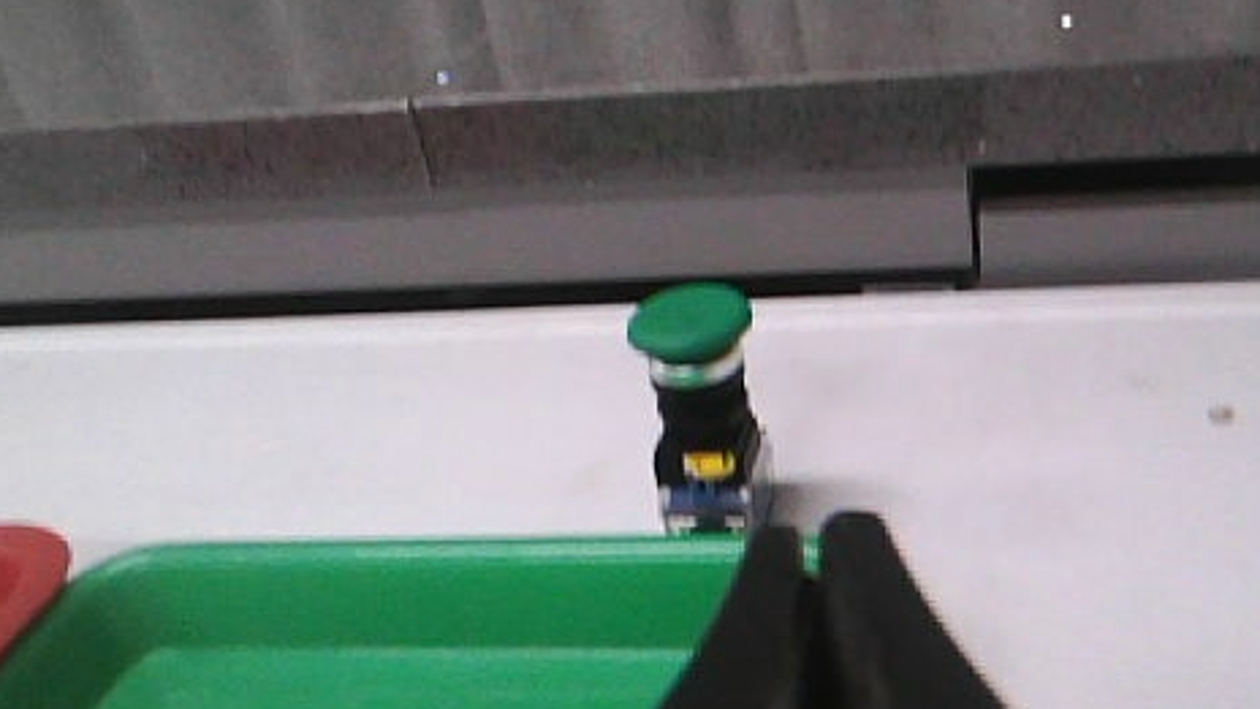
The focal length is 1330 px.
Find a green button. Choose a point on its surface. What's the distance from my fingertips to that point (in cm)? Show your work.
Where the fingertips would meet: at (837, 623), depth ≈ 11.7 cm
Green button: at (693, 321), depth ≈ 39.9 cm
Ahead = object depth - fingertip depth = 39.9 - 11.7 = 28.2 cm
Right of the fingertips ≈ -3.6 cm
Down from the fingertips ≈ -1.2 cm
Distance = √(ahead² + right² + down²) = √(28.2² + (-3.6)² + (-1.2)²) = 28.5 cm
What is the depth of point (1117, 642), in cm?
37.0
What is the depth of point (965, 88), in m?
0.511
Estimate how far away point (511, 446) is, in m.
0.496
